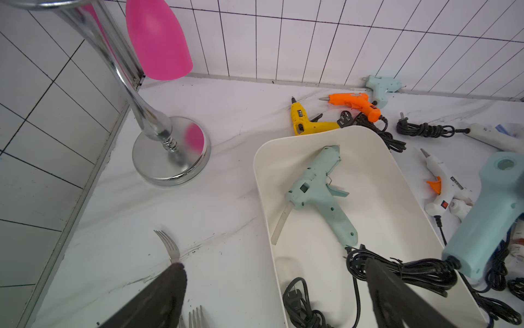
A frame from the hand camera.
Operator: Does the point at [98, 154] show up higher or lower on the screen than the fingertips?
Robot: higher
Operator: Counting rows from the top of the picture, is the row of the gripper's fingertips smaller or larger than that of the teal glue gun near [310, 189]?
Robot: larger
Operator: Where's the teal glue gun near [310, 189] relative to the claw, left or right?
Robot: right
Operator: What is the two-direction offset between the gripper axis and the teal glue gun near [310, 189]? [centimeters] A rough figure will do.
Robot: 8 to the right, then 11 down
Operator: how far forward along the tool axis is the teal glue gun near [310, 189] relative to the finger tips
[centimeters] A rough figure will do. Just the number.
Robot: 22
